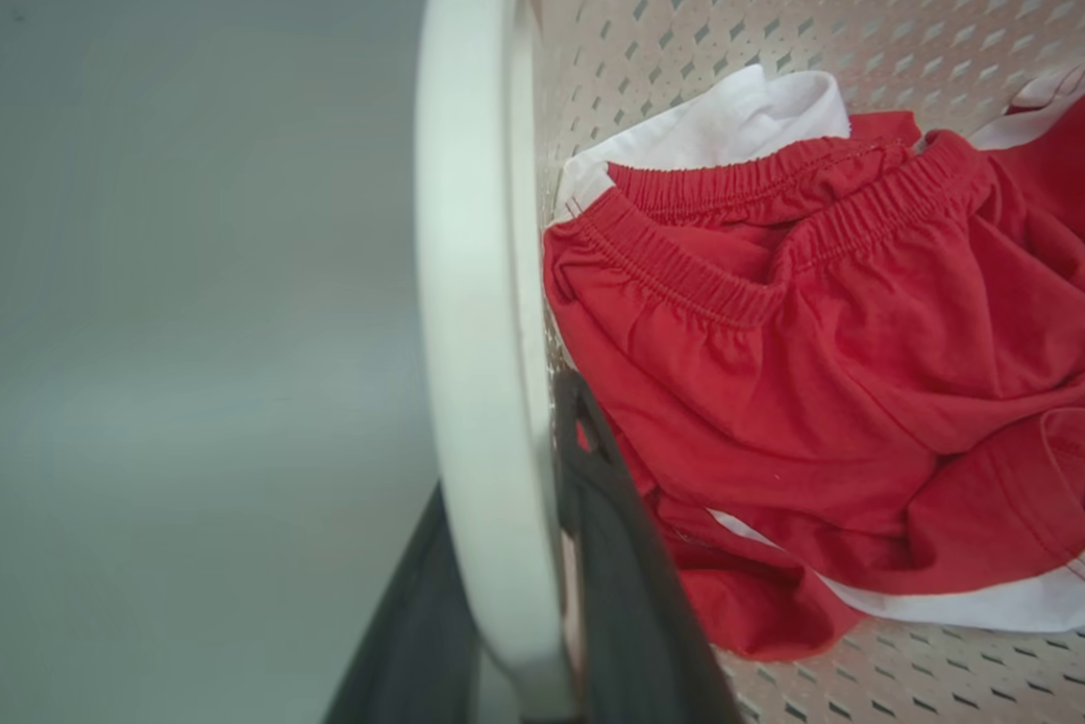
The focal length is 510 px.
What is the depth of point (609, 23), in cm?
14.7
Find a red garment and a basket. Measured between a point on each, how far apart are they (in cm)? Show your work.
Red garment: at (844, 305), depth ≈ 16.6 cm
Basket: at (649, 33), depth ≈ 15.5 cm
Difference in the image plane ≈ 10.7 cm
Depth difference = 16.6 - 15.5 = 1.1 cm
Total distance = √(difference in the image plane² + depth difference²) = √(10.7² + 1.1²) = 10.8 cm
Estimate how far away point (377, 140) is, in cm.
22.5
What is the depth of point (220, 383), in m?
0.211
